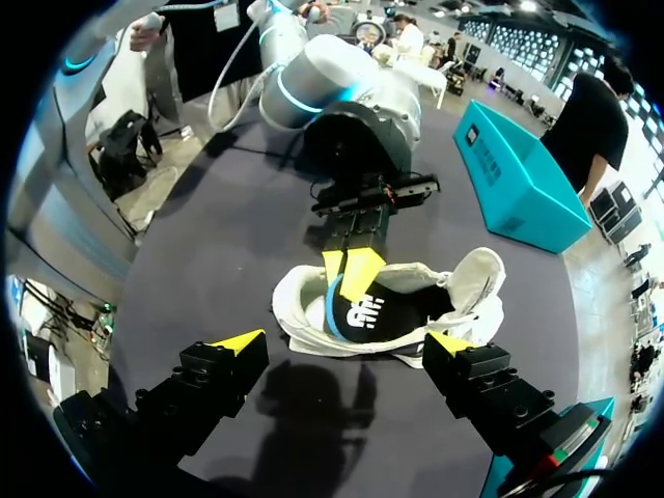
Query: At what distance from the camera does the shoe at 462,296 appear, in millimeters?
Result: About 170 mm.
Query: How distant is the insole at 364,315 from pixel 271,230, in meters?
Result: About 0.202 m.
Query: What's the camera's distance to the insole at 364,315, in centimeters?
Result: About 17.6 cm.
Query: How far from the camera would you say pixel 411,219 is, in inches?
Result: About 13.8 in.
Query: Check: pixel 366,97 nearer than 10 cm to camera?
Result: No.
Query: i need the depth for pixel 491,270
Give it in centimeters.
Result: About 13.6 cm.
